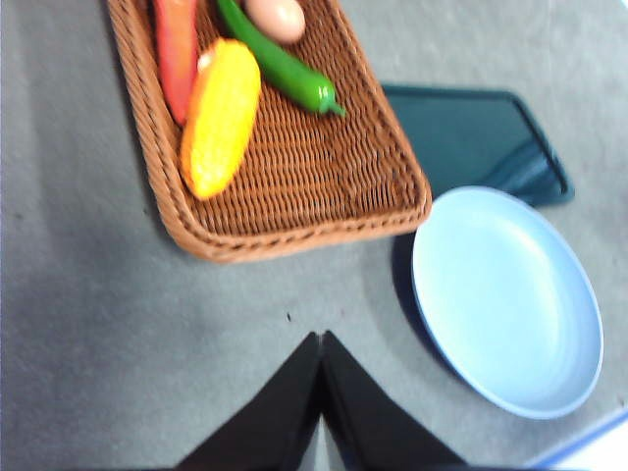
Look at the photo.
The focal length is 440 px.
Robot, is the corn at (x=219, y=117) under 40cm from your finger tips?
yes
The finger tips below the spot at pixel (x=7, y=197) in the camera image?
Yes.
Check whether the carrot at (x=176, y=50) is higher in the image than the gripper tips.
Yes.
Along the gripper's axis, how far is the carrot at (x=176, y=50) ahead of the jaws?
It's 25.3cm.
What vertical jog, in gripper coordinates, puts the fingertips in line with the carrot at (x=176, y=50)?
Shift 8.4cm up.
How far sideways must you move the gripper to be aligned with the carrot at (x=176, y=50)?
Should be 10.8cm left.
